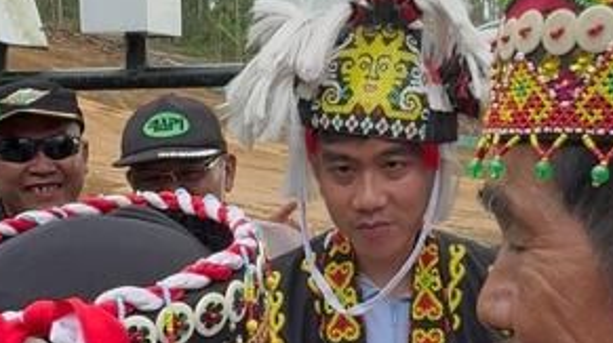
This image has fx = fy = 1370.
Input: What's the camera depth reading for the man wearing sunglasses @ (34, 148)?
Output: Looking through the camera, the man wearing sunglasses @ (34, 148) is about 2.6m away.
